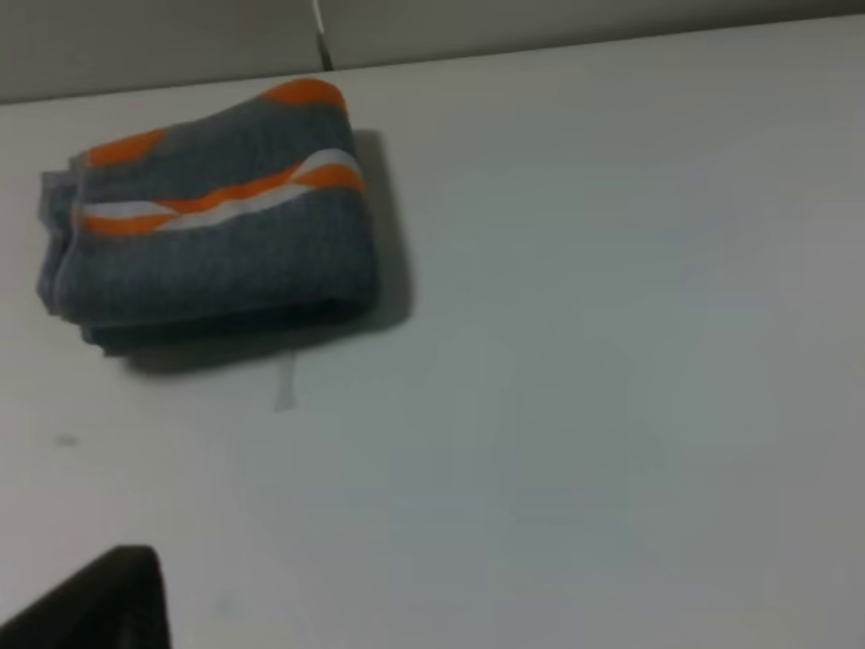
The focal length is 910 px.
Looking at the picture, what's the actual width of the towel in inches?
Answer:
6.5in
